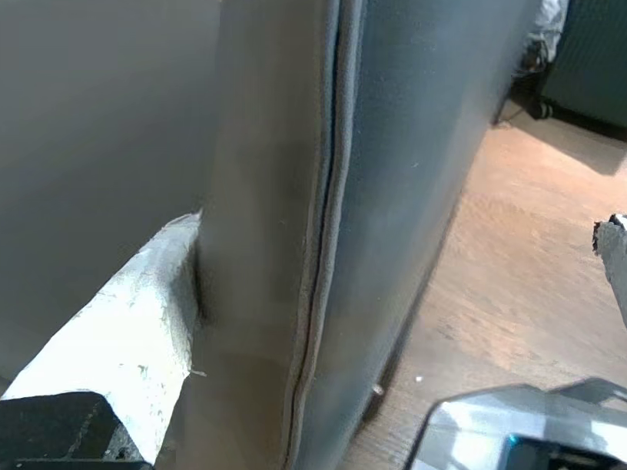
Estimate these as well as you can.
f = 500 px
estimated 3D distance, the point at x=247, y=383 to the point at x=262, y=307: 27 mm
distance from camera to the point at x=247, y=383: 123 mm
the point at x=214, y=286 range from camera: 111 mm
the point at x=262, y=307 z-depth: 106 mm
